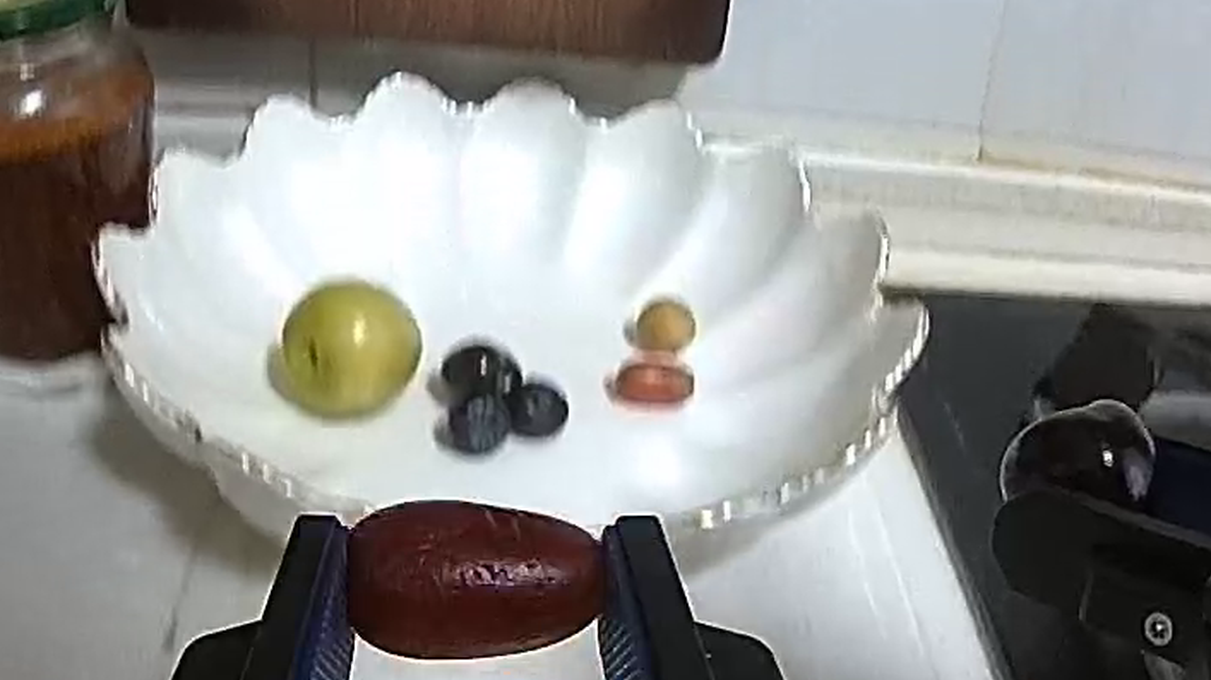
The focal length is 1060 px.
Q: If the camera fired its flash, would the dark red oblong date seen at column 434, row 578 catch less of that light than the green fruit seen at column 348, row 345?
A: No.
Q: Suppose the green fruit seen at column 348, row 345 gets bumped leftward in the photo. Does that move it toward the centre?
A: No.
